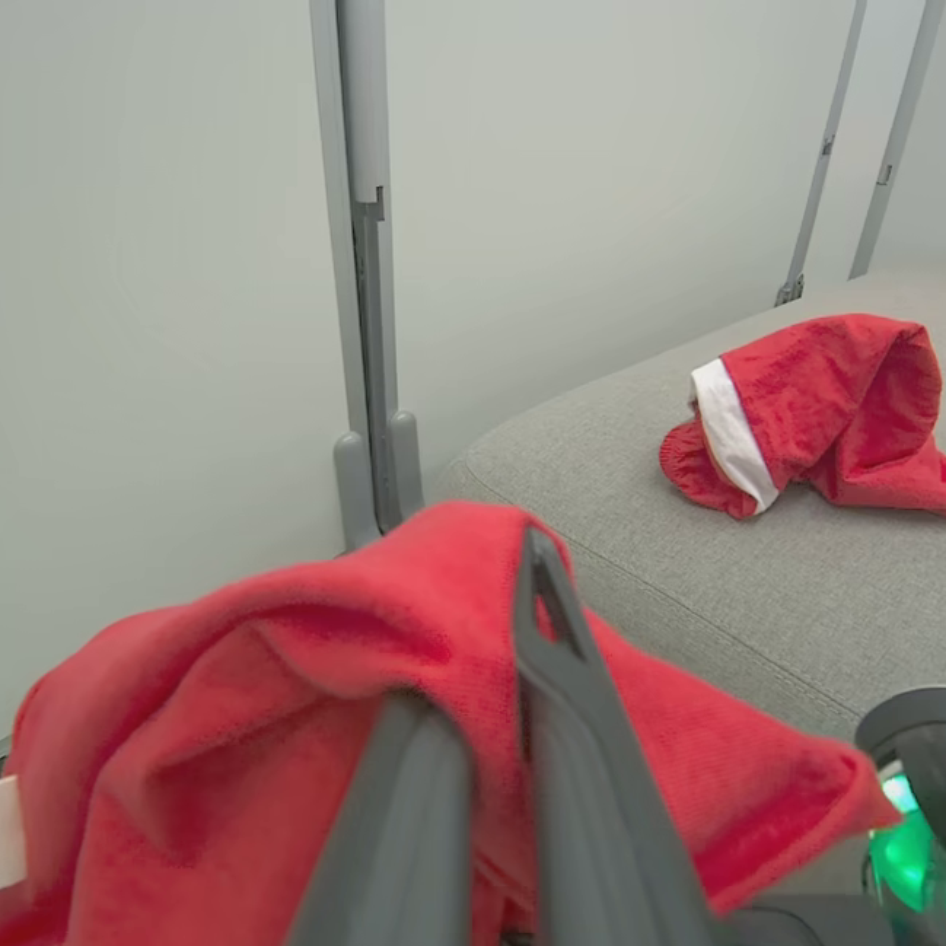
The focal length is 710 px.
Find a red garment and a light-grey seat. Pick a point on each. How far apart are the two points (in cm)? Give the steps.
Red garment: at (819, 398), depth ≈ 45.2 cm
Light-grey seat: at (814, 602), depth ≈ 42.7 cm
Offset across the image ≈ 12.8 cm
Depth offset = 45.2 - 42.7 = 2.5 cm
Straight-line distance = sqrt(offset across the image^2 + depth offset^2) = sqrt(12.8^2 + 2.5^2) = 13.0 cm
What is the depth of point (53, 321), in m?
0.544
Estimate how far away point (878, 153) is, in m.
1.332
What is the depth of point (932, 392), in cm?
45.1
